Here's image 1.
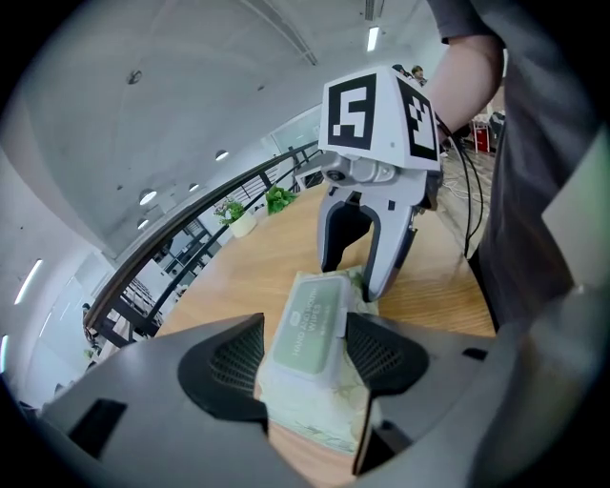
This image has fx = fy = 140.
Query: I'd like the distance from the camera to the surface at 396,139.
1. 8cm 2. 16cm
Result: 1
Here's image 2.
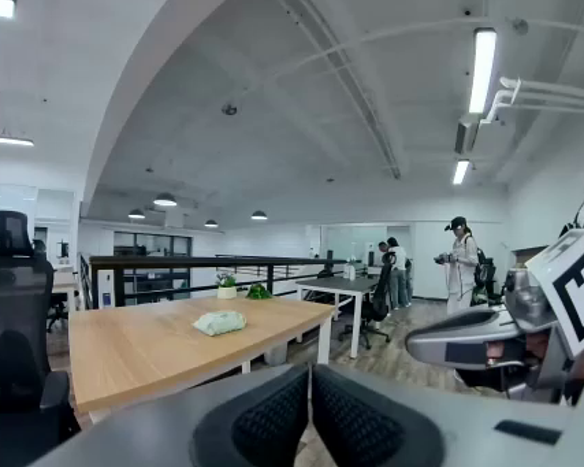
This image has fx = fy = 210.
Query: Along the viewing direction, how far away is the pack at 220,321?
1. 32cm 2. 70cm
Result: 2
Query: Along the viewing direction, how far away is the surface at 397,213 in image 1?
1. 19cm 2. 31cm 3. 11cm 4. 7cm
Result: 3
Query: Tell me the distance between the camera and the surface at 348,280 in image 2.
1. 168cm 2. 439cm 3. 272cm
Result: 3
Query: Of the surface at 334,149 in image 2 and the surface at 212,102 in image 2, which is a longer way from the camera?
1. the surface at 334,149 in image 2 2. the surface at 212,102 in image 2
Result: 1
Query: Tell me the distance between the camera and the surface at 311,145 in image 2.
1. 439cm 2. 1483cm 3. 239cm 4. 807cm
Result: 1
